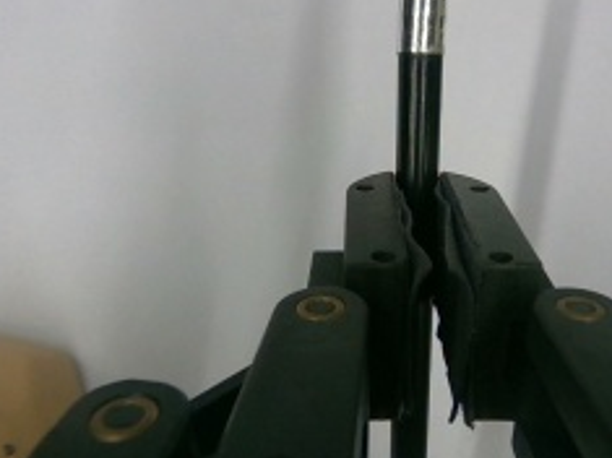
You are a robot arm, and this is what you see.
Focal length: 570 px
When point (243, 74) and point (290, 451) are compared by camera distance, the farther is point (243, 74).
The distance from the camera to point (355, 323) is 0.07 m.
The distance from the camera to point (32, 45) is 0.19 m.
